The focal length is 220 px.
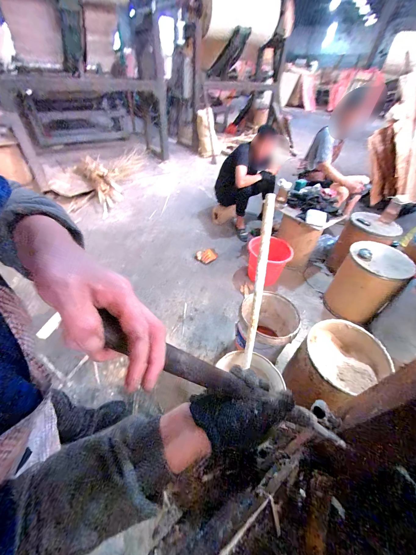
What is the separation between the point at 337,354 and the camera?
1.04m

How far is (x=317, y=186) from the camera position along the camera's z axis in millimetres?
1735

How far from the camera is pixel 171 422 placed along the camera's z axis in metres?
0.26

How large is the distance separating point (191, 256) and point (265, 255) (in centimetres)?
97.5

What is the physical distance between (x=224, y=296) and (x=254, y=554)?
1222mm

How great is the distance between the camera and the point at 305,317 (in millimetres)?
1488

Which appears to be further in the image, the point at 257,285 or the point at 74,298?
the point at 257,285

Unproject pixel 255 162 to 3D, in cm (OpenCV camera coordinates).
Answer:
(45.1, -108.9, 209.4)

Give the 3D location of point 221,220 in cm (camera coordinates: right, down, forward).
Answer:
(13.2, -54.3, 210.2)

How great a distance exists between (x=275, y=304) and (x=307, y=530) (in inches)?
33.63

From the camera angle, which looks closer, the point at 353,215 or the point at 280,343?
the point at 280,343

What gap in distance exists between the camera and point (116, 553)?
0.74 metres

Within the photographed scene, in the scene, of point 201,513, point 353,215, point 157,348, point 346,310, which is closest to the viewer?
point 157,348

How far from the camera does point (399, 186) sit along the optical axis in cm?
208.1

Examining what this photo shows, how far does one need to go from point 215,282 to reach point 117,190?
1.52 metres

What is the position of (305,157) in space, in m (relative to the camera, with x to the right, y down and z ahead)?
(0.851, -1.045, 1.918)

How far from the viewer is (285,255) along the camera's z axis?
57.72 inches

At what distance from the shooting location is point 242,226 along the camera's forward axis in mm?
2155

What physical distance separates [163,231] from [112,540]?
2.06 metres

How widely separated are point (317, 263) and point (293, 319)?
0.88 meters

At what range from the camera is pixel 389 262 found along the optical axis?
124.2cm

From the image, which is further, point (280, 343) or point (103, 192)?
point (103, 192)

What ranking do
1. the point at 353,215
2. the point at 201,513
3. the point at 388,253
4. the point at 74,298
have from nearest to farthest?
1. the point at 74,298
2. the point at 201,513
3. the point at 388,253
4. the point at 353,215
